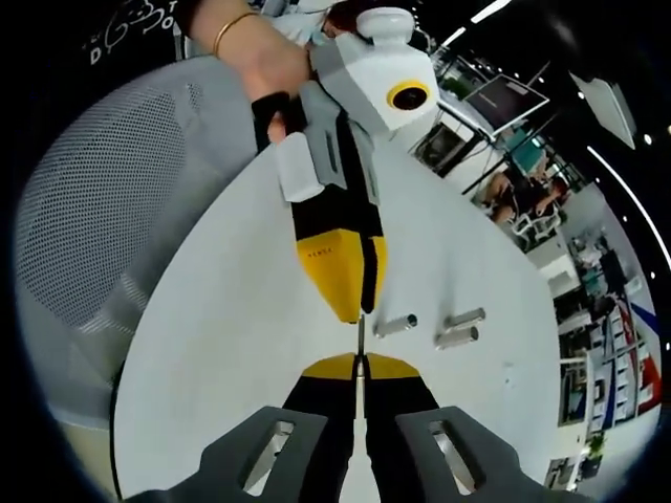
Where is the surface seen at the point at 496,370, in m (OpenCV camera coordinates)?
(0.284, 0.220, 0.317)

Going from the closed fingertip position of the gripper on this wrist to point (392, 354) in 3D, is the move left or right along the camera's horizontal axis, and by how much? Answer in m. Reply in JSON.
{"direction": "right", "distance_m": 0.049}

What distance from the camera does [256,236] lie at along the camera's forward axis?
0.240m

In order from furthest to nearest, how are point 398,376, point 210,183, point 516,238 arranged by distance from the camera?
1. point 516,238
2. point 210,183
3. point 398,376

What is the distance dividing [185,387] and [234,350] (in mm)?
67

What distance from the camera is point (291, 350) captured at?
201 millimetres

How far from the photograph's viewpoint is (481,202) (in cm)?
198.9

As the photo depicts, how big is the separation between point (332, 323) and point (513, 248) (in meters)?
0.692

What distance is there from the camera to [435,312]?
1.014 feet

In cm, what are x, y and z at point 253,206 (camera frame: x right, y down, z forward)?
(-11.9, -6.1, 25.4)

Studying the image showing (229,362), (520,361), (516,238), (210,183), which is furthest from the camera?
(516,238)

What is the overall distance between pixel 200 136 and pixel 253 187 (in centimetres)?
10.5

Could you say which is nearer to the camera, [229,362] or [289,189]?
[289,189]

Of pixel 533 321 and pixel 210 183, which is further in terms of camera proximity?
pixel 533 321

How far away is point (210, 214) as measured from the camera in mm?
223

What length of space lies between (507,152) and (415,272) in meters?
1.708

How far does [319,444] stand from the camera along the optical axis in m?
0.044

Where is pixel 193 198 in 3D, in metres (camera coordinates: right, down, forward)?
(-0.209, -0.077, 0.238)

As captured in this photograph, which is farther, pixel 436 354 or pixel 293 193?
pixel 436 354

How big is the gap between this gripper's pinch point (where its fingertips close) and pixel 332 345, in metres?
0.105

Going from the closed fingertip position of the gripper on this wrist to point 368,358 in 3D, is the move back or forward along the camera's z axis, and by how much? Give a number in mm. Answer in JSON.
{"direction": "back", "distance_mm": 21}

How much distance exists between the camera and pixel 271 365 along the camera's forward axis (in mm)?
185

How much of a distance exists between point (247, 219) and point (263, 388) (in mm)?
187

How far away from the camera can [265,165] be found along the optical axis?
293 millimetres

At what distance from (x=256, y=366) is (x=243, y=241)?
0.134m

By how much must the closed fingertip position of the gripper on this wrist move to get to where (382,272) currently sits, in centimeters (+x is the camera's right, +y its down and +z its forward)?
(1.7, -5.1, 1.4)

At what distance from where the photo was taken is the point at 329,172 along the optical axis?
101 mm
